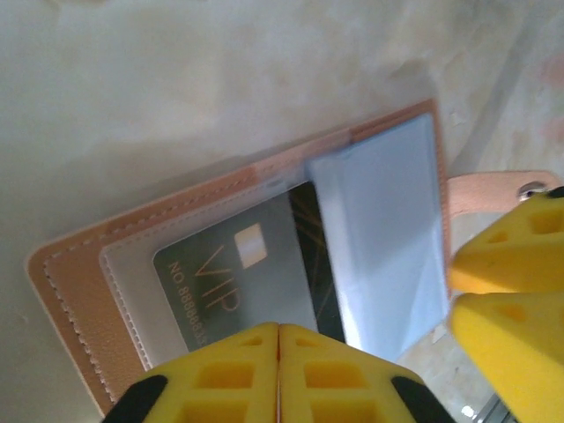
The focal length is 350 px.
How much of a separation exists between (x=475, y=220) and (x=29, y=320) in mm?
210

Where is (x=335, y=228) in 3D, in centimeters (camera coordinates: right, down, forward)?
(2.0, 0.5, 11.5)

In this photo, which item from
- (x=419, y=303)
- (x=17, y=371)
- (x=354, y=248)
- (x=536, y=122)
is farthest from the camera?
(x=536, y=122)

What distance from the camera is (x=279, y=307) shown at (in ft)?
0.351

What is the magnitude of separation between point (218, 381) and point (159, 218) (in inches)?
1.59

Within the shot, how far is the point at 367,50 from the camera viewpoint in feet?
0.411

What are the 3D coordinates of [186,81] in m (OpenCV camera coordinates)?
(-0.023, -0.034, 0.088)

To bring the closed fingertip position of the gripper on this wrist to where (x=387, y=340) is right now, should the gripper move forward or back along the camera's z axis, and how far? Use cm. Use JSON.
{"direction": "forward", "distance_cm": 4.7}

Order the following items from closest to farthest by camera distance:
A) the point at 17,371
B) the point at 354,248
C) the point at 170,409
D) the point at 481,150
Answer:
the point at 170,409 < the point at 17,371 < the point at 354,248 < the point at 481,150

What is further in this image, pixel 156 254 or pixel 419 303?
pixel 419 303

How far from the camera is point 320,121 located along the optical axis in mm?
117

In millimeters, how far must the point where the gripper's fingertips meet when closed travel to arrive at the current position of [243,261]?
24

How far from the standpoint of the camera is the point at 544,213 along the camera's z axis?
0.105 meters

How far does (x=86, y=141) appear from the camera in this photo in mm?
76

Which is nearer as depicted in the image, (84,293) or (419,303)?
(84,293)

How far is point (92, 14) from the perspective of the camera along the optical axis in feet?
0.241

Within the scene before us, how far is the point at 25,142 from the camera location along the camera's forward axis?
7.0cm

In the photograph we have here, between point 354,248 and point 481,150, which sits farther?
point 481,150

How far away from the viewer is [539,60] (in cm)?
22.2

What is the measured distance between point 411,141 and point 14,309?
0.441ft

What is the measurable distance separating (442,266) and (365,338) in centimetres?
5.8

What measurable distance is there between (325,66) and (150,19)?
0.057 m

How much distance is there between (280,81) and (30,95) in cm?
6.4

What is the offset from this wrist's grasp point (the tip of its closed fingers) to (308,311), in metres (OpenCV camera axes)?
(0.010, -0.002, 0.021)

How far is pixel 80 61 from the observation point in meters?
0.073

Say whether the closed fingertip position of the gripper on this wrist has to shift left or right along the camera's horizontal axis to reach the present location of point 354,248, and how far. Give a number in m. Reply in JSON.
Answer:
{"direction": "right", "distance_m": 0.027}

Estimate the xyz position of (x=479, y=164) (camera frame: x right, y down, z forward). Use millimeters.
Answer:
(114, -28, 192)
